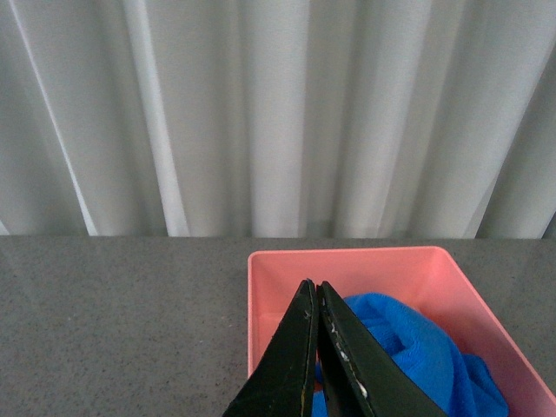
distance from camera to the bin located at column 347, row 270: 43.8 centimetres
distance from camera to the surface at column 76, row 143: 51.0 centimetres
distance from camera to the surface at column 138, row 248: 59.0 centimetres
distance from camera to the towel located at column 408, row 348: 27.3 centimetres
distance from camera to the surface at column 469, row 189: 56.1 centimetres
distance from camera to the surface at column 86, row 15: 44.2 centimetres
